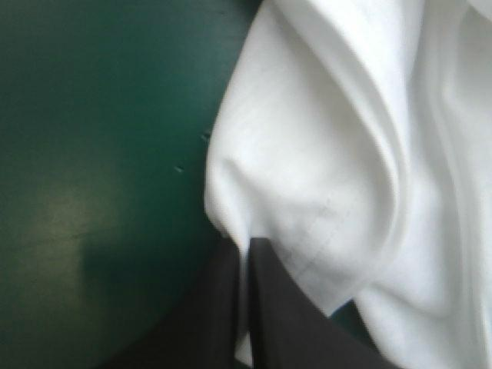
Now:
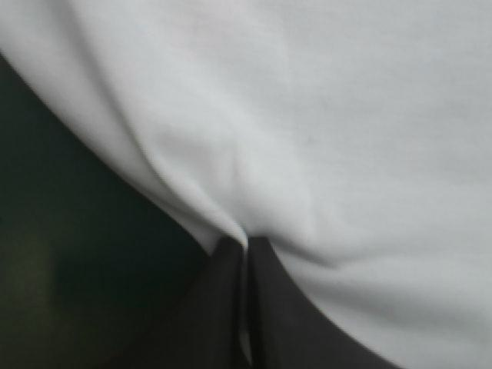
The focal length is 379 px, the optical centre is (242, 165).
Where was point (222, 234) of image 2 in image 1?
moved
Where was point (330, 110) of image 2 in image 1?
out of view
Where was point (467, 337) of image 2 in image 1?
out of view
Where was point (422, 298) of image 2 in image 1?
out of view
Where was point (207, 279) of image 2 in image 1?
on the gripper
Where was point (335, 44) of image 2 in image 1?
out of view
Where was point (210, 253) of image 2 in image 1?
on the gripper
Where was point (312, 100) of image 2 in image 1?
out of view
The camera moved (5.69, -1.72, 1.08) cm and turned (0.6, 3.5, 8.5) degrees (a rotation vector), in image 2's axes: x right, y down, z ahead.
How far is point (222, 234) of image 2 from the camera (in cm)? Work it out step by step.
Same point in image 1: it moved, so can't triangulate
Estimated depth ≈ 11.4 cm
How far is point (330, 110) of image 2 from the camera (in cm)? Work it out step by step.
Same point in image 1: out of view, so can't triangulate
Estimated depth ≈ 11.6 cm
